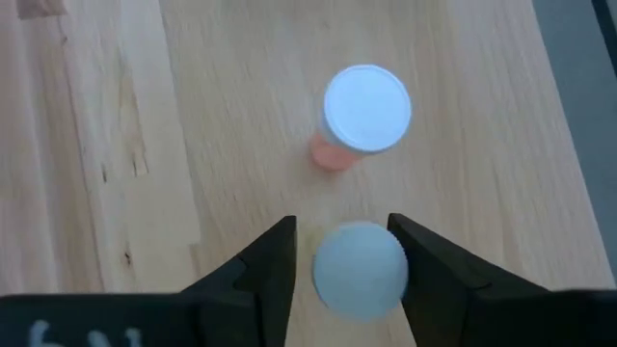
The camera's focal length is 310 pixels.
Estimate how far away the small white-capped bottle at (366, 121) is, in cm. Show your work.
Real span ≈ 2.5 cm
Endpoints: (323, 109), (404, 133)
Span in pixels = sqrt((404 - 323)^2 + (133 - 109)^2) = 84 px
Depth = focal length * real span / span in pixels = 310 * 2.5 / 84 = 9.2 cm
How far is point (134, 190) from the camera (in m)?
0.28
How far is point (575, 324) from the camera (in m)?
0.04
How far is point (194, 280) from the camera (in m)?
0.28
